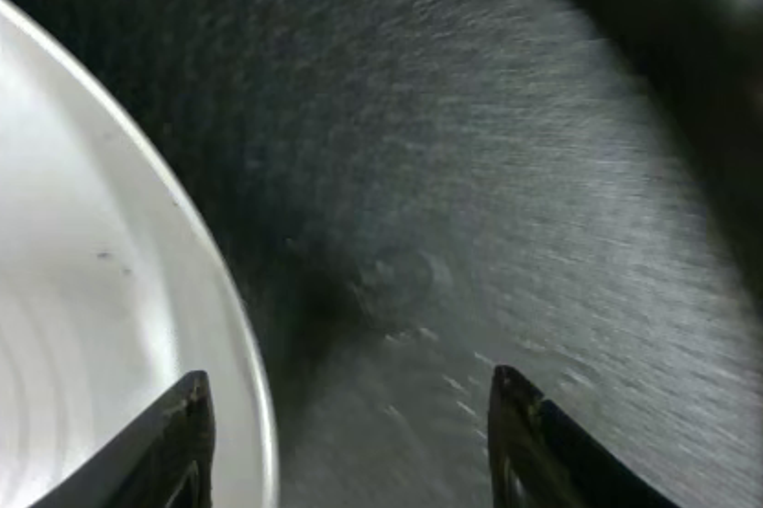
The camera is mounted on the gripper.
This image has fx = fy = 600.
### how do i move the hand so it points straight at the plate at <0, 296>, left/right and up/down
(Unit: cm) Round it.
left: 6cm / up: 1cm

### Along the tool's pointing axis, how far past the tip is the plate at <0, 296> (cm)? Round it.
2cm

